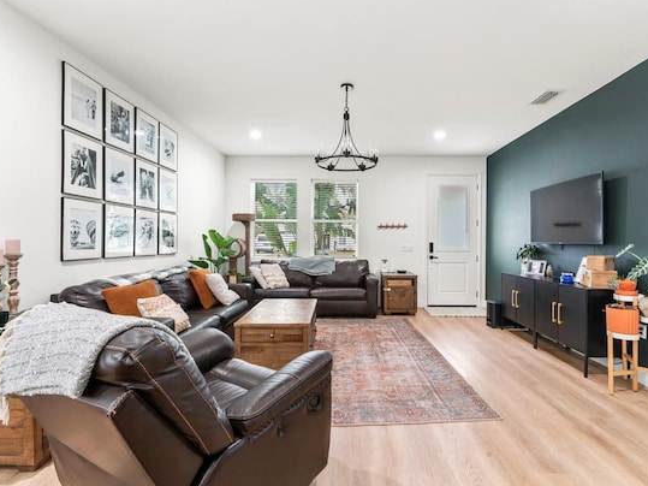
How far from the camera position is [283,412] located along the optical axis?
4.70 feet

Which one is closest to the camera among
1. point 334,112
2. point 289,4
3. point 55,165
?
point 289,4

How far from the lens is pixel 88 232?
3213 mm

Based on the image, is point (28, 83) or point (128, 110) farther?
point (128, 110)

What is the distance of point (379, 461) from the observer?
1961 mm

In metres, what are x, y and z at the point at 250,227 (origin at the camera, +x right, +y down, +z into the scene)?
(-1.27, -0.26, 6.53)

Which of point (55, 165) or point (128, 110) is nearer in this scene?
point (55, 165)

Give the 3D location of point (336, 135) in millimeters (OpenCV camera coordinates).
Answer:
(180, -1514, 5151)

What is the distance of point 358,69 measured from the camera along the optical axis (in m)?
3.15

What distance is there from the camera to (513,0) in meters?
2.19

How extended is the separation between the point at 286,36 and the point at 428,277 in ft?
15.6

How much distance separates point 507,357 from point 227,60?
380cm

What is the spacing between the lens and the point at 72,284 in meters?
3.07

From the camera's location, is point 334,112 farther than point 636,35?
Yes

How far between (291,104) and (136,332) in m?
3.47

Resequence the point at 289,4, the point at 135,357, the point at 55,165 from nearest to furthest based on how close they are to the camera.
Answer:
the point at 135,357, the point at 289,4, the point at 55,165

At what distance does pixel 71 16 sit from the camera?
2.59 meters

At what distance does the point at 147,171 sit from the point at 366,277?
3.36 m

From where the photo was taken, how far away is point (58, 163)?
2.87 m

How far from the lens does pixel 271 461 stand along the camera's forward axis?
54.6 inches

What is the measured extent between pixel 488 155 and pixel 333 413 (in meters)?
5.41

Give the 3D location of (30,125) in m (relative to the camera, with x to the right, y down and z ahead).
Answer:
(-1.99, -0.80, 2.64)

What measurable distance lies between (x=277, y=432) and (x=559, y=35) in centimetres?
311
